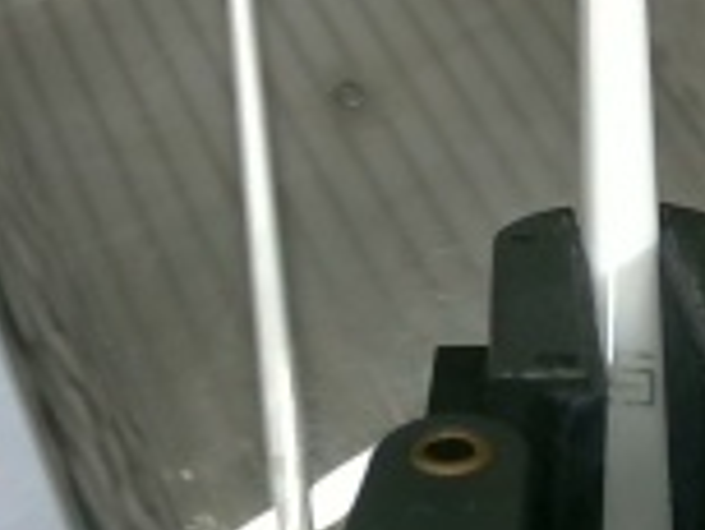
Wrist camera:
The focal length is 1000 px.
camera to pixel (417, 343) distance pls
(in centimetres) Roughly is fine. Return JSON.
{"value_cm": 23}
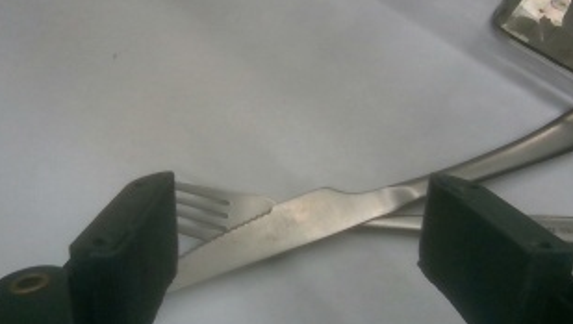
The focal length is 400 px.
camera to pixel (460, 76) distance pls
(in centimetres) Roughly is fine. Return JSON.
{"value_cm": 21}
